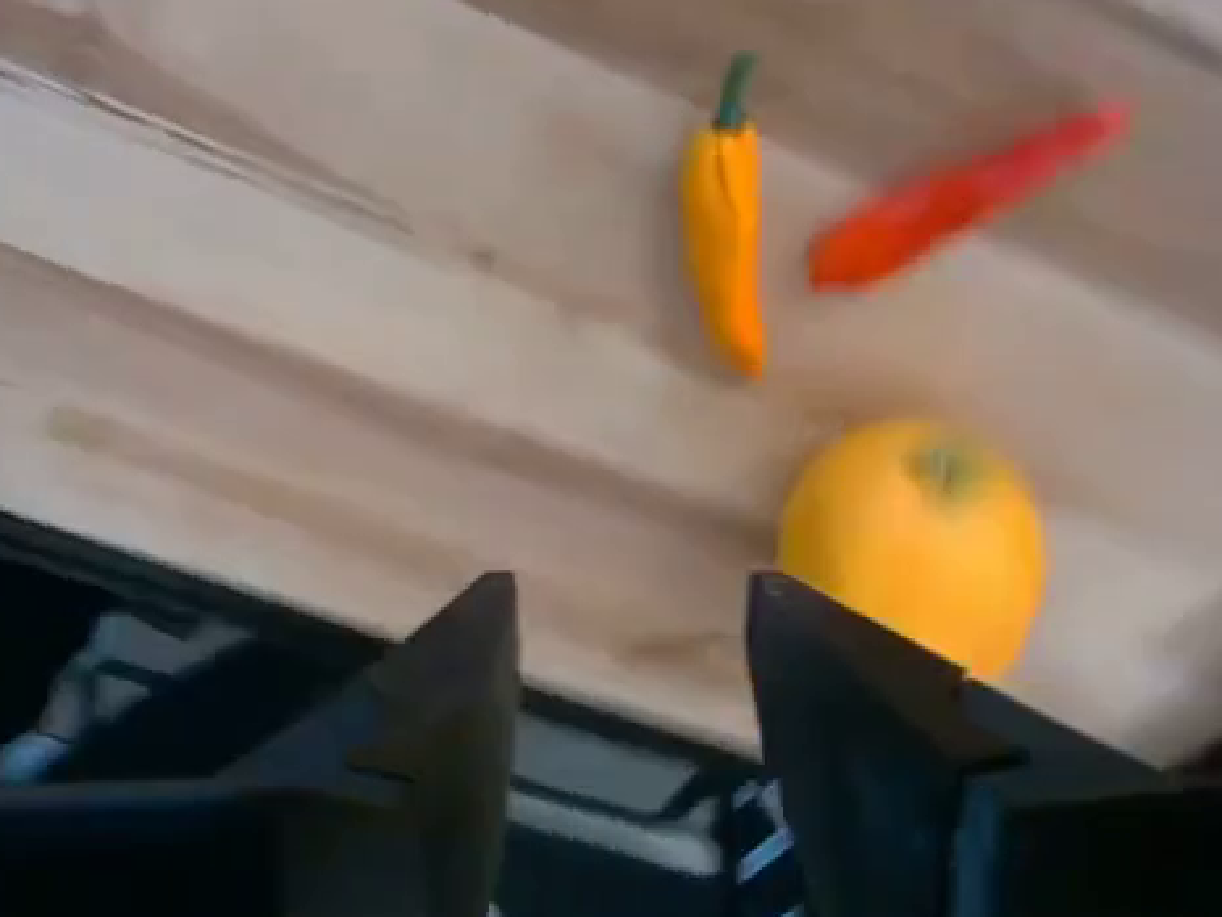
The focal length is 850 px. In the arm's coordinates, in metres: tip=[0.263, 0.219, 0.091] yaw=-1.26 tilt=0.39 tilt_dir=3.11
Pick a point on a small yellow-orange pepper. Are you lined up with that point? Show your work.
Small yellow-orange pepper: pixel (724, 222)
Where the gripper would land: (680, 260)
Gap right in the image ≈ 0.008 m
Gap up in the image ≈ 0.014 m
Image right, in the arm's axes = (cos(yaw), sin(yaw)) = (cos(-1.26), sin(-1.26)) = (0.306, -0.952)
Image up, in the arm's axes = (-sin(yaw), cos(yaw)) = (0.952, 0.306)
Move = gap right · image right + gap up · image up = 0.008 · (0.306, -0.952) + 0.014 · (0.952, 0.306) = (0.016, -0.003) m
Target = tip + move = (0.263, 0.219) + (0.016, -0.003) = (0.279, 0.216) m
Distance to move = √(0.016² + (-0.003)²) = 0.016 m
Lined up (within 0.02 m)? 0.016 < 0.02, so yes
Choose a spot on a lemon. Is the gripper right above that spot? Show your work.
Lemon: pixel (913, 545)
Where the gripper would land: (680, 260)
Gap right in the image ≈ 0.051 m
Gap up in the image ≈ -0.038 m
Image right, in the arm's axes = (cos(yaw), sin(yaw)) = (cos(-1.26), sin(-1.26)) = (0.306, -0.952)
Image up, in the arm's axes = (-sin(yaw), cos(yaw)) = (0.952, 0.306)
Move = gap right · image right + gap up · image up = 0.051 · (0.306, -0.952) + (-0.038) · (0.952, 0.306) = (-0.021, -0.060) m
Target = tip + move = (0.263, 0.219) + (-0.021, -0.060) = (0.242, 0.159) m
Distance to move = √((-0.021)² + (-0.060)²) = 0.064 m
Lined up (within 0.02 m)? 0.064 ≥ 0.02, so no
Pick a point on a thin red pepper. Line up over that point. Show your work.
Thin red pepper: pixel (960, 190)
Where the gripper would land: (680, 260)
Gap right in the image ≈ 0.050 m
Gap up in the image ≈ 0.021 m
Image right, in the arm's axes = (cos(yaw), sin(yaw)) = (cos(-1.26), sin(-1.26)) = (0.306, -0.952)
Image up, in the arm's axes = (-sin(yaw), cos(yaw)) = (0.952, 0.306)
Move = gap right · image right + gap up · image up = 0.050 · (0.306, -0.952) + 0.021 · (0.952, 0.306) = (0.035, -0.041) m
Target = tip + move = (0.263, 0.219) + (0.035, -0.041) = (0.298, 0.178) m
Distance to move = √(0.035² + (-0.041)²) = 0.054 m
Lined up to begin with (within 0.02 m)? 0.054 ≥ 0.02, so no
